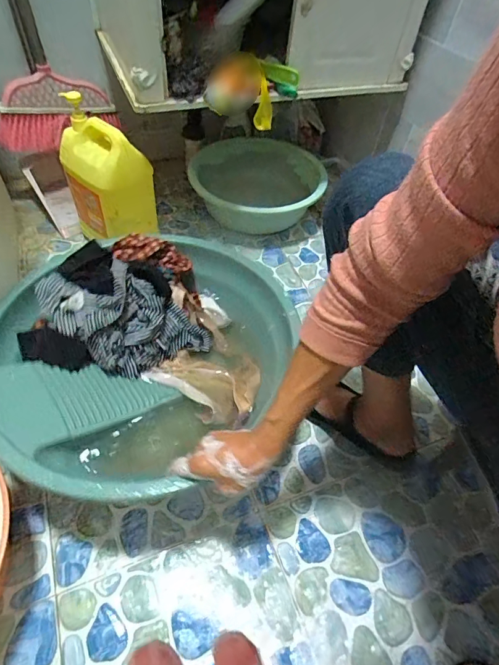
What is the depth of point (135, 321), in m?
0.620
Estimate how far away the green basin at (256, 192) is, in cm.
107.7
